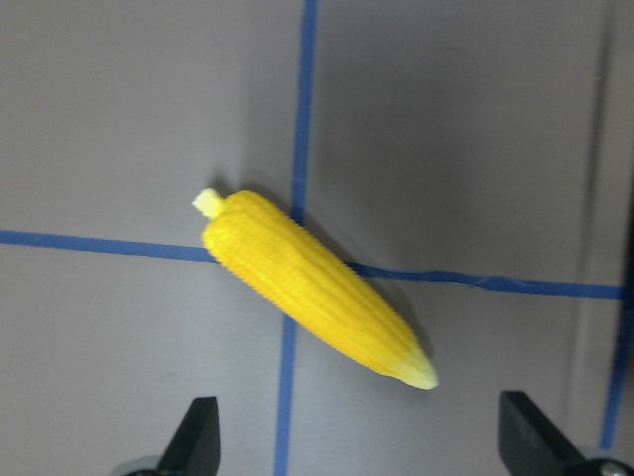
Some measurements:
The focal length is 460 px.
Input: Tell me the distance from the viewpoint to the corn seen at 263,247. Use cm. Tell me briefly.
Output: The camera sees the corn seen at 263,247 at a depth of 28.0 centimeters.
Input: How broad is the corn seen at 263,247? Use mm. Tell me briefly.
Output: The real width of the corn seen at 263,247 is roughly 46 millimeters.
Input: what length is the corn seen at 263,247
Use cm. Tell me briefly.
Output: The true length of the corn seen at 263,247, not its pixel size, is 20.3 centimeters.
